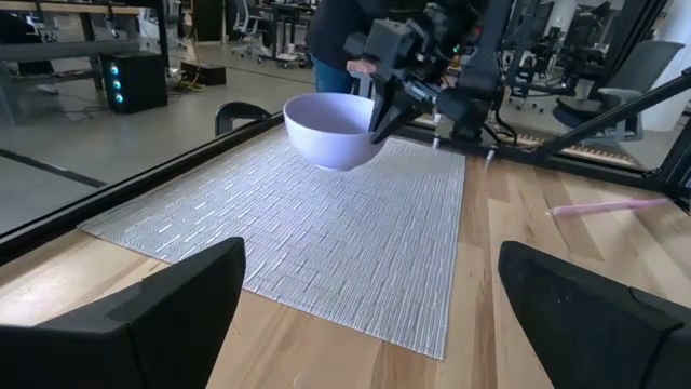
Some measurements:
how far is the bowl at (x=327, y=117) away from the gripper tips
[cm] No need to be exact. Digits only.
=> 44
